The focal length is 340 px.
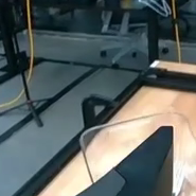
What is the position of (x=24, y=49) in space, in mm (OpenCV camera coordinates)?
(-719, -502, 3721)

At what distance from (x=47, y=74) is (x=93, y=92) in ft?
2.026

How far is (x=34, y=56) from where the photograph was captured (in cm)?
371.4

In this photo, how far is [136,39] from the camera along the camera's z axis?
338.8 cm

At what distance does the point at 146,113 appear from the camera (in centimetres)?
76.8

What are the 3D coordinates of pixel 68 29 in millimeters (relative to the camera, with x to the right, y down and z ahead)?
(-344, -848, 4351)

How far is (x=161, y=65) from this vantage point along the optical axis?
3.249 ft

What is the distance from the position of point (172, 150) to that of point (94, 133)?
632 mm

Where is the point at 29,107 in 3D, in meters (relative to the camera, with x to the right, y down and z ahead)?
(-0.473, 0.064, 2.632)

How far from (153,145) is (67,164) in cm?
56.4

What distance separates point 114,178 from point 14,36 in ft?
10.416

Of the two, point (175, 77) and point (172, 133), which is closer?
point (172, 133)

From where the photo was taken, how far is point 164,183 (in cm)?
7.9

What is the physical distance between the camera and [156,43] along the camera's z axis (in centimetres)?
251.6

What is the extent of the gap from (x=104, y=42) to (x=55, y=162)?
332.7 centimetres

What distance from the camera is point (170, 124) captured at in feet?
2.338

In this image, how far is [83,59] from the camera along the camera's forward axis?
11.529 feet

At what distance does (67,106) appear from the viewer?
2.683 metres

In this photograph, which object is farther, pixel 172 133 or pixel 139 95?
pixel 139 95

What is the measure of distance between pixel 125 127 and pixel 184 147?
14.0 centimetres
